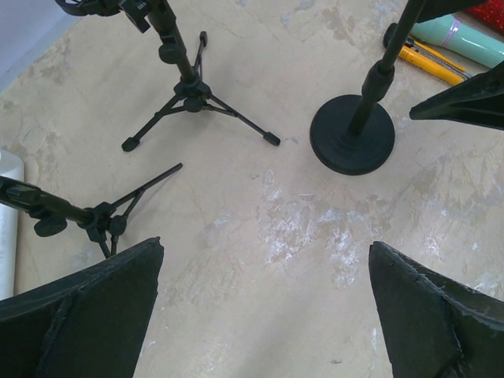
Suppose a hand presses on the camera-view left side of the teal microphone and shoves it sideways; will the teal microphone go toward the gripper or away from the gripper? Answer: away from the gripper
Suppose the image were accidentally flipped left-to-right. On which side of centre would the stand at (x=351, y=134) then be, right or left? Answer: left
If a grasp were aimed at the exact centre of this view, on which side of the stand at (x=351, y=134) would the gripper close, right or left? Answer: left
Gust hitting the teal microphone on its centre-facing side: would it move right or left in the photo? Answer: right
